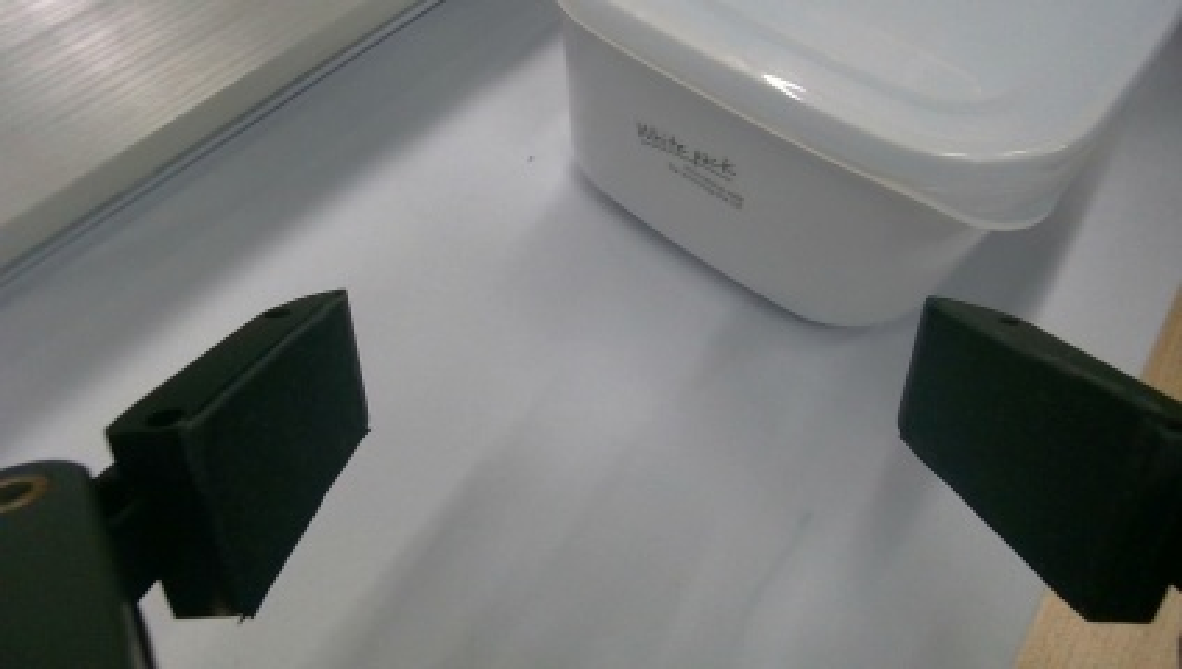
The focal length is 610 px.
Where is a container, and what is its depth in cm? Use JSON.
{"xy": [837, 154], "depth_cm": 10.3}
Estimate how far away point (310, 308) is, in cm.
8.8
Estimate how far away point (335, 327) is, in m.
0.089
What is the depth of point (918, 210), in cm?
10.6
